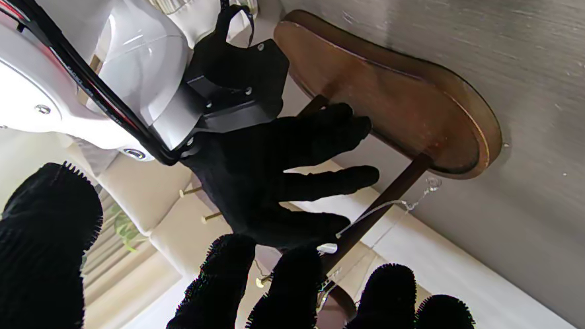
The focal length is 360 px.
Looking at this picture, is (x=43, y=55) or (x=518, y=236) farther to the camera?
(x=518, y=236)

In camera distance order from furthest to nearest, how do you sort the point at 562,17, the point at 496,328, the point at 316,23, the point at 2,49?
the point at 496,328
the point at 316,23
the point at 562,17
the point at 2,49

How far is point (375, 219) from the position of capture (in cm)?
34.6

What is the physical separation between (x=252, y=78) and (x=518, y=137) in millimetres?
187

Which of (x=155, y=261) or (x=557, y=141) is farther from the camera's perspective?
(x=155, y=261)

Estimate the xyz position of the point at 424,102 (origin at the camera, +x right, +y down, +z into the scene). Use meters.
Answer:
(0.096, -0.046, 0.290)

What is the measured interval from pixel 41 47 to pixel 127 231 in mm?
509

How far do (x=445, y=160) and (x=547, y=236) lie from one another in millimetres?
97

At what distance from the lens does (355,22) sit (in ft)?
0.959

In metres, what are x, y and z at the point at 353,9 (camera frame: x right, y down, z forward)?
(0.044, -0.114, 0.281)

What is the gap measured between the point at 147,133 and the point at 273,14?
24.6 cm

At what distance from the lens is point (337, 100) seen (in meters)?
0.396

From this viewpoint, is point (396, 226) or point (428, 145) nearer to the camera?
point (428, 145)

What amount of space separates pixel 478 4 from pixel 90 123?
0.668ft

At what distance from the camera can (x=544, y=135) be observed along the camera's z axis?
242 millimetres

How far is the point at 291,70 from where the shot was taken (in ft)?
1.350

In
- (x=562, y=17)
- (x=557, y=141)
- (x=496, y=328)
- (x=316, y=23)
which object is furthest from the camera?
(x=496, y=328)

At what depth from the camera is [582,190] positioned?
25.5 cm

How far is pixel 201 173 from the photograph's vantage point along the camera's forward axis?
238 millimetres

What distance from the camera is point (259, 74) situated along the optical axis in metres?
0.178

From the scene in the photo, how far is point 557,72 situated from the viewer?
204 millimetres

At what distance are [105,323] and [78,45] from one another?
49.5cm

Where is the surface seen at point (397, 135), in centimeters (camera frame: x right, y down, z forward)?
(9.8, -2.8, 36.8)
